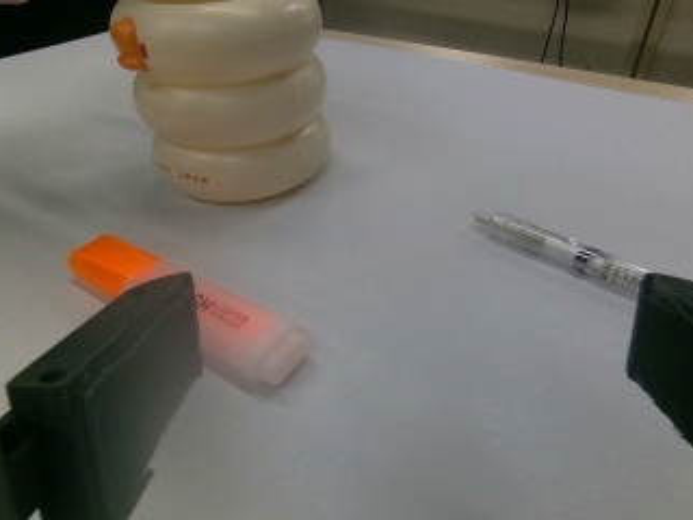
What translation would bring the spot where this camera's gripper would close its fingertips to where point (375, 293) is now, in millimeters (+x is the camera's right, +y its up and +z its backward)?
(-2, -8, -89)

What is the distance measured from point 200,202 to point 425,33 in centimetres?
155.0

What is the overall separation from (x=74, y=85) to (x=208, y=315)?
1.181 feet

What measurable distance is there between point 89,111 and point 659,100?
43.8 centimetres

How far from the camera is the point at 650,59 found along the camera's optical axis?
122.6 cm

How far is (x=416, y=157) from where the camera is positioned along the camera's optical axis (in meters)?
0.29

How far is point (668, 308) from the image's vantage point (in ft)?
0.25

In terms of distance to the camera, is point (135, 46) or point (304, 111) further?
point (304, 111)

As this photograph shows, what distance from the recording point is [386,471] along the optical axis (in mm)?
142

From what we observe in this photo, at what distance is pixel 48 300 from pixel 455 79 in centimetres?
33.6

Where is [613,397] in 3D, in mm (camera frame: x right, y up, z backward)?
(91, -47, -154)

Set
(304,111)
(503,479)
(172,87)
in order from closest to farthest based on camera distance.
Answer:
(503,479)
(172,87)
(304,111)

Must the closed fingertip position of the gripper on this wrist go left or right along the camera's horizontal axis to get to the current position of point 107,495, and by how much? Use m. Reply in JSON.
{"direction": "left", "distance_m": 0.044}

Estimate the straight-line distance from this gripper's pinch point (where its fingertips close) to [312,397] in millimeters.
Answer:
71

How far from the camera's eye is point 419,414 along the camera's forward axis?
155mm

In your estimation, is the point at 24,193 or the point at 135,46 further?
the point at 24,193

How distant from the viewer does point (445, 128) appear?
32.2 cm

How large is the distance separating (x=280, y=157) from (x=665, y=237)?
0.639 feet

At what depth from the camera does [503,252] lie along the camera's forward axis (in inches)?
8.52

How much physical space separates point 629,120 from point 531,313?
0.710 feet

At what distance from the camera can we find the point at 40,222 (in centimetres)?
25.8

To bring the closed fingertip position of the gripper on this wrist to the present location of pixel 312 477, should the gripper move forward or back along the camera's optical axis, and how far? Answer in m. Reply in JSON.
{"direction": "forward", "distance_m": 0.030}

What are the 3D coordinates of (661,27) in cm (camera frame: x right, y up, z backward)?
(82.1, 60.7, -117.6)

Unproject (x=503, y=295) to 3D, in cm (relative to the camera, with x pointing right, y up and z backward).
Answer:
(6.6, -1.5, -19.4)

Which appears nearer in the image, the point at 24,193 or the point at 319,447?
the point at 319,447

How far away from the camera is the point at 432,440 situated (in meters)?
0.15

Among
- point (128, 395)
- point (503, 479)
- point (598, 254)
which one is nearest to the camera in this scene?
point (128, 395)
